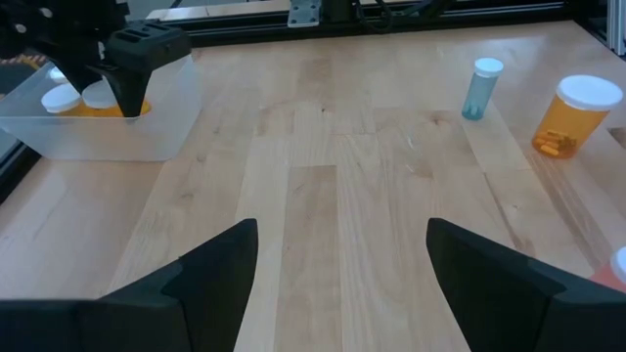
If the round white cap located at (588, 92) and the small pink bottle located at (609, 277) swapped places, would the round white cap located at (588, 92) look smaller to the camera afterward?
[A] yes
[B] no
B
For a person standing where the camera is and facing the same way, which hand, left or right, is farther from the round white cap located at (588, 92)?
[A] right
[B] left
B
